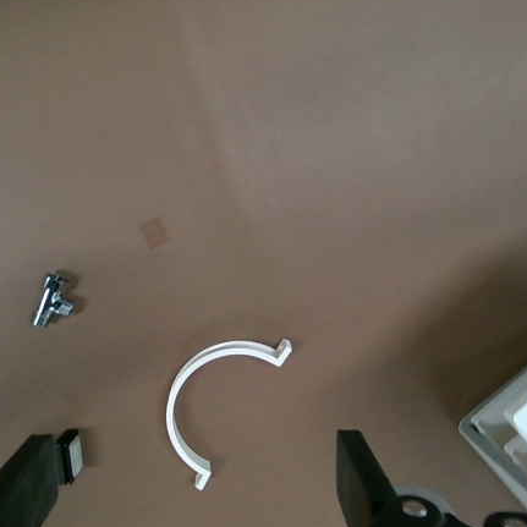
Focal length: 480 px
the white curved strip at [237, 347] forward offset from the gripper tips along the gripper's axis (cm) = 35.7
the white curved strip at [237, 347] horizontal offset from tool tip (cm; positive means right) = 2.0
